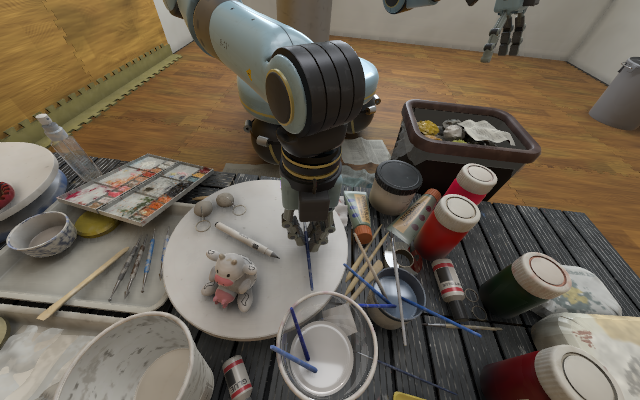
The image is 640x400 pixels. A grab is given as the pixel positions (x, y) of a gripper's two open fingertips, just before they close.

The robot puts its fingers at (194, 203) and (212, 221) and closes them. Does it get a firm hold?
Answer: Yes

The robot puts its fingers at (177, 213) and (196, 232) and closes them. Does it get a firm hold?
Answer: No

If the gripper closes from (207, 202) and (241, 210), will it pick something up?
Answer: No

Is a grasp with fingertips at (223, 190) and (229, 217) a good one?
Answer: Yes

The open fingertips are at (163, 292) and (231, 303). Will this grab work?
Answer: No

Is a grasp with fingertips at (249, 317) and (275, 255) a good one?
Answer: No

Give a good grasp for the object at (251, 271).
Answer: [[201, 262], [257, 287]]

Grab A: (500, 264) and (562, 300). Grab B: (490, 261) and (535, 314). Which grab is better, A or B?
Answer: A

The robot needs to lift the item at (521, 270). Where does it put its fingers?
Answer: [[506, 257], [558, 306]]

